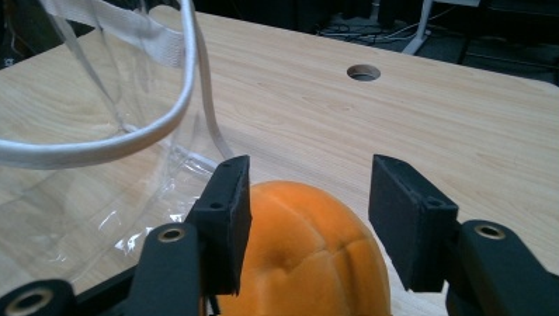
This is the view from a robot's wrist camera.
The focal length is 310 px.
camera range to the spot at <382, 11> (centimeters): 195.0
camera range to the spot at <516, 122> (centimeters): 35.5
camera range to the spot at <256, 118> (centimeters): 38.9
camera range to the spot at <339, 153> (centimeters): 33.7
